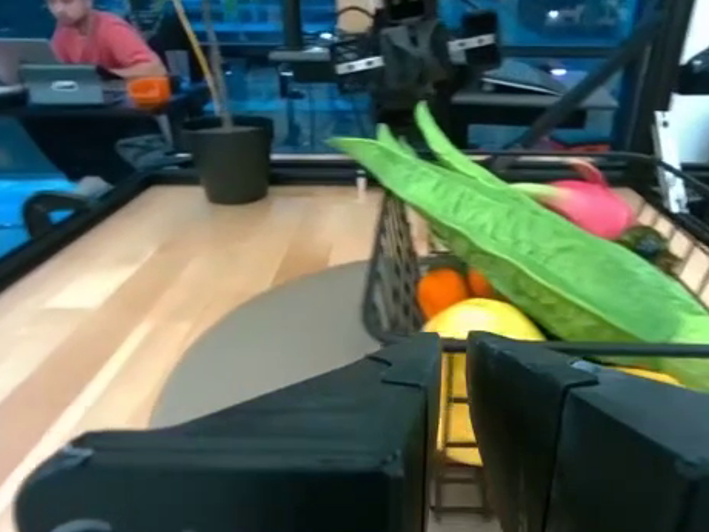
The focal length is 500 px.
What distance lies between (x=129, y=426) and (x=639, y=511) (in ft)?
1.17

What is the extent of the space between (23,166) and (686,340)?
325.8cm

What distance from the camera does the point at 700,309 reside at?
0.666ft

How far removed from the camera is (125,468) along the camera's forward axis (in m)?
0.04

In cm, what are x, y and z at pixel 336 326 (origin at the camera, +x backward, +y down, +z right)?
(-43.4, 5.2, -1.5)

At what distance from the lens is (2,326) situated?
1.536ft

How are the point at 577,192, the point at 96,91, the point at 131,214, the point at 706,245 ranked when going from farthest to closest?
the point at 96,91
the point at 131,214
the point at 706,245
the point at 577,192

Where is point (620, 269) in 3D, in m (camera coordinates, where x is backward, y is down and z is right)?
(-0.226, 0.002, 0.128)

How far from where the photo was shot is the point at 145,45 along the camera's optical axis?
2395 millimetres

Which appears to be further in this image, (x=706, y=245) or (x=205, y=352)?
(x=706, y=245)

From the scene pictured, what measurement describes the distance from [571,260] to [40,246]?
0.58 metres

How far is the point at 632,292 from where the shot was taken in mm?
217

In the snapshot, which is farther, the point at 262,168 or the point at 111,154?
the point at 111,154

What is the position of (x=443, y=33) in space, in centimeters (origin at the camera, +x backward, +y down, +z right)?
(-53.7, -25.5, 9.8)

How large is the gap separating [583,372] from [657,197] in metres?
0.79

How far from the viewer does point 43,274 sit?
564mm

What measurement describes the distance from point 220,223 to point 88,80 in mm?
1926

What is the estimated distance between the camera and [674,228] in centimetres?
61.7

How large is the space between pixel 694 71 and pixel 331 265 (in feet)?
2.82

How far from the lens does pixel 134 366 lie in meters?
0.41

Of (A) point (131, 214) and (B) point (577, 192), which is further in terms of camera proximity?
(A) point (131, 214)

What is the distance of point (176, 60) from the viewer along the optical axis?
2.56 meters

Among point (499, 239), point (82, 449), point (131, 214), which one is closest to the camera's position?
point (82, 449)
